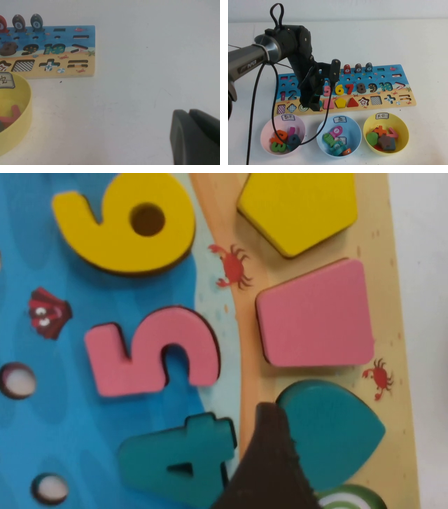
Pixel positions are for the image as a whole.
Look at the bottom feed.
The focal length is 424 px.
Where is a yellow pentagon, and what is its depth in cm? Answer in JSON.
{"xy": [297, 209], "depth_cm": 12.0}
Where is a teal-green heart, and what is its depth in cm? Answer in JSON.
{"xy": [340, 429], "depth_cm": 13.6}
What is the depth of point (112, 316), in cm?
12.9
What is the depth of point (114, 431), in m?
0.137
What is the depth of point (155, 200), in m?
0.116
